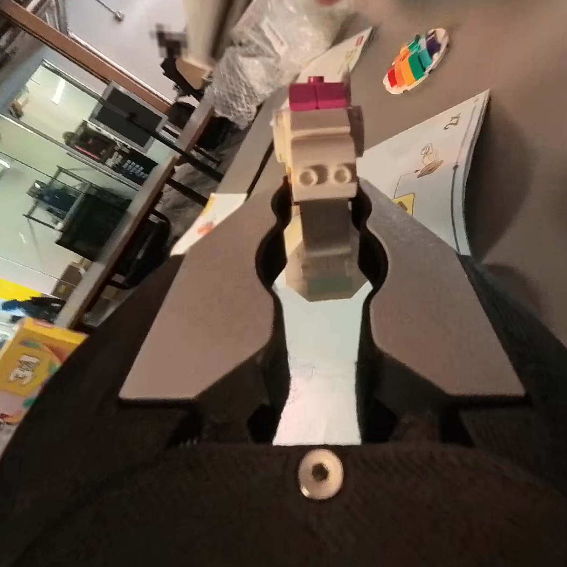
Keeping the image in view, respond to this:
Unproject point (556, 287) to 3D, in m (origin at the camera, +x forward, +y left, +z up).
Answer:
(0.135, -0.106, -0.001)

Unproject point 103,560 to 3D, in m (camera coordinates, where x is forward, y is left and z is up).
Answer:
(0.052, 0.019, -0.030)

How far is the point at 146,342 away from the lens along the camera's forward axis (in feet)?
0.258

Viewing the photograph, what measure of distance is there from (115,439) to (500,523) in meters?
0.055

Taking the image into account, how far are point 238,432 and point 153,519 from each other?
15 millimetres

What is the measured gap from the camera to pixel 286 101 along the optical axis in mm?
538

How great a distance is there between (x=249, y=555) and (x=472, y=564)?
2.6cm

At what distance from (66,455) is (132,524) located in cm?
1.8

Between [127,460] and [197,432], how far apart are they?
11 mm

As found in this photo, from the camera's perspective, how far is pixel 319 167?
0.090 metres

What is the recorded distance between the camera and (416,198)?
7.64 inches

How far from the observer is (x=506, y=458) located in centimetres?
5.8

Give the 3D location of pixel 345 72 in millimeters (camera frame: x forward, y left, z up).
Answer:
(397, -74, 251)

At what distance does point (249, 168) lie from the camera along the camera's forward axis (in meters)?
0.540

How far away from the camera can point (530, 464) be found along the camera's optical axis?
0.057m

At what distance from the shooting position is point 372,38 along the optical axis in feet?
1.240

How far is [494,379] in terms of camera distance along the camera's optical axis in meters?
0.066
